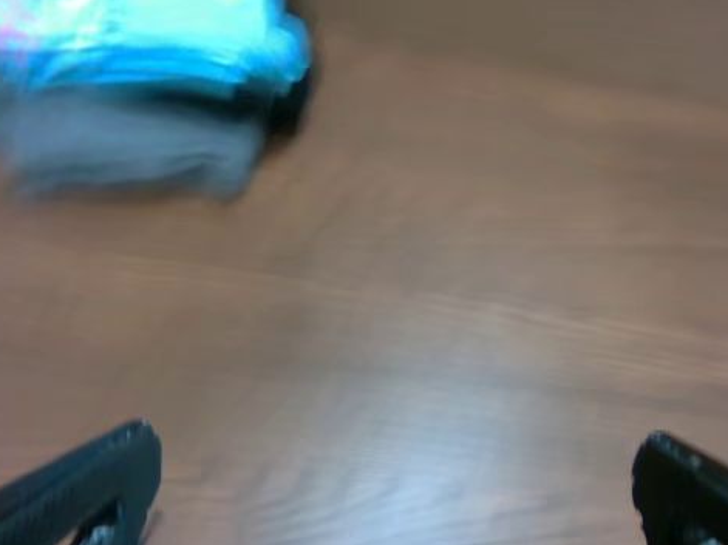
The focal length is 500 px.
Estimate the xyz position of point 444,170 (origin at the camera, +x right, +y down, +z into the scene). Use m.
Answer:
(0.087, -0.110, 0.535)

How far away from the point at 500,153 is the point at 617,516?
37.7cm

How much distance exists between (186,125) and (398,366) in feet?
0.94

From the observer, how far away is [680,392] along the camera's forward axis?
16.49 inches

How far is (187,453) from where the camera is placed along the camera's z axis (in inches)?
14.25

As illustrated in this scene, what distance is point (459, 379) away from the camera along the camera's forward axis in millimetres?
410

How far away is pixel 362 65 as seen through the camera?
0.62m

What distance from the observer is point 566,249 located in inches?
19.43

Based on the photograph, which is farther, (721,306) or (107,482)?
(721,306)

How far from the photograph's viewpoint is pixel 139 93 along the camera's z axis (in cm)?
45.4

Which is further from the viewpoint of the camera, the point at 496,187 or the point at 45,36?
the point at 496,187

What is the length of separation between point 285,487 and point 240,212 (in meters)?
0.25

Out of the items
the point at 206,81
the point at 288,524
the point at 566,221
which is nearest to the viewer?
the point at 288,524

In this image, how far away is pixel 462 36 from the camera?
0.62m

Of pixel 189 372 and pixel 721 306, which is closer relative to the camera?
pixel 189 372

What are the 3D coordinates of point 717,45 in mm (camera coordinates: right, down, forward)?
(442, -284, 590)

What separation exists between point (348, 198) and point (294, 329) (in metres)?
0.15

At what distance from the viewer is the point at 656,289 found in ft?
1.57

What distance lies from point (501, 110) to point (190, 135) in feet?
1.18

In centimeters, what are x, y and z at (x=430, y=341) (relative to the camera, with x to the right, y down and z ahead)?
(5.7, 5.9, 42.5)

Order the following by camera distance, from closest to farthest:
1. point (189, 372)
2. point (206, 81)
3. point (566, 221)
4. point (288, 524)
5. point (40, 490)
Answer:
point (40, 490) → point (288, 524) → point (189, 372) → point (206, 81) → point (566, 221)

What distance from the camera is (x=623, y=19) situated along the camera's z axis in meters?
0.58

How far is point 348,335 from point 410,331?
0.05 m
